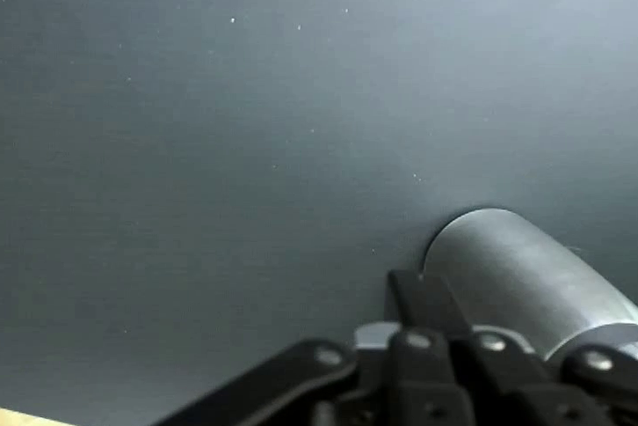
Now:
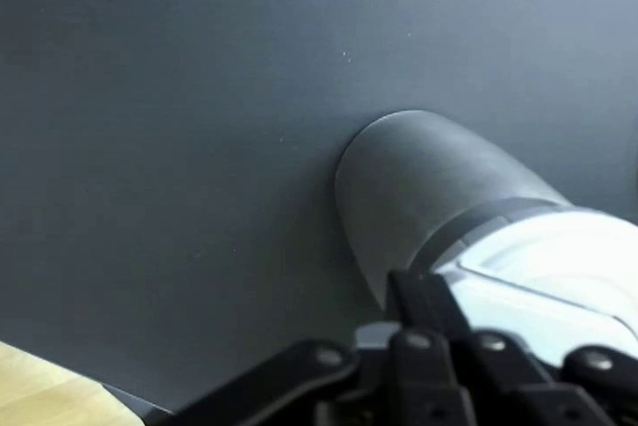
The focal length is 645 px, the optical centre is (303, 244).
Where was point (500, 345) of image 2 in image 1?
on the gripper
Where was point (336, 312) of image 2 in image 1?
hidden
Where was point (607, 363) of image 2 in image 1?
on the gripper
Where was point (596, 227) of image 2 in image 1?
out of view
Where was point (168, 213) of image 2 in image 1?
[290, 323]
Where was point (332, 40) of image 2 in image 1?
[404, 167]
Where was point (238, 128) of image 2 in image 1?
[338, 247]
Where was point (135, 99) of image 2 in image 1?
[253, 240]
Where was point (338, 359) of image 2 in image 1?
on the gripper
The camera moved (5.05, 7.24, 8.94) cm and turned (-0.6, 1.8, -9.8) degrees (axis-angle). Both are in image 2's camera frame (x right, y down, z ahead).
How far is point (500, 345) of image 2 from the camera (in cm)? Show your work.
In image 1: it moves with the camera, so can't triangulate
Estimated depth ≈ 12.7 cm
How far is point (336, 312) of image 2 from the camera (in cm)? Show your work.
In image 1: hidden, so can't triangulate
Estimated depth ≈ 44.3 cm
